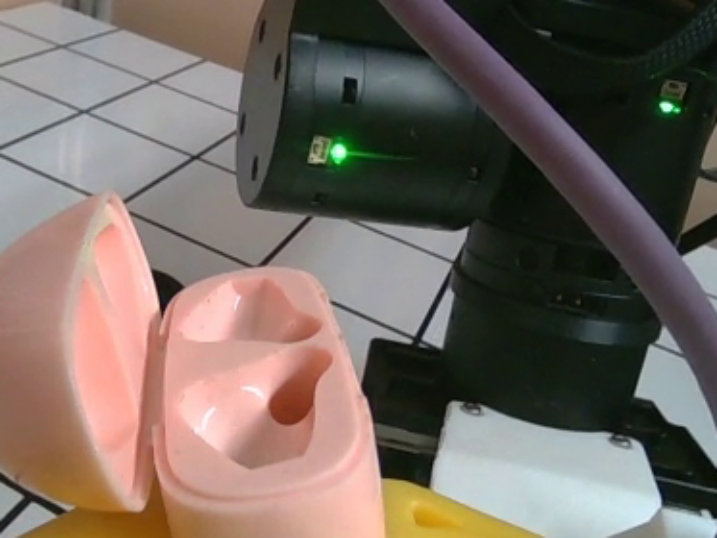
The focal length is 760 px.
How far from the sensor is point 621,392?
221mm

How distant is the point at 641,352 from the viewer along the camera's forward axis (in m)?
0.22

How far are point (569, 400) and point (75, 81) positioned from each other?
518mm

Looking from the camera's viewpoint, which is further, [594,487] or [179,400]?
[594,487]

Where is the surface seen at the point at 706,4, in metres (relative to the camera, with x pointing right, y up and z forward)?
(0.072, 0.056, 0.167)

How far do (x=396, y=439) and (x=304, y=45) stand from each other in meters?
0.11

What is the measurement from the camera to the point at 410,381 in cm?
24.2

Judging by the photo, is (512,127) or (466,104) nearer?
(512,127)

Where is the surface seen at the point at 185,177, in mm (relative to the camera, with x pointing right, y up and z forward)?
(-120, 63, 515)

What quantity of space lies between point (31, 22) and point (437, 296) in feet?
1.60

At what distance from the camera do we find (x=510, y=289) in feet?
0.70

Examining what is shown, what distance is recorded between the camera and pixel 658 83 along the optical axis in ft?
0.64

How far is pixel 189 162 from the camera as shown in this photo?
53.5cm

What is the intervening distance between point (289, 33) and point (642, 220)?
0.304 feet

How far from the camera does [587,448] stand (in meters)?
0.21

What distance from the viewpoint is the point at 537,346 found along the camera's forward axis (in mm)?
212

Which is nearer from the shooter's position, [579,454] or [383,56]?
[383,56]
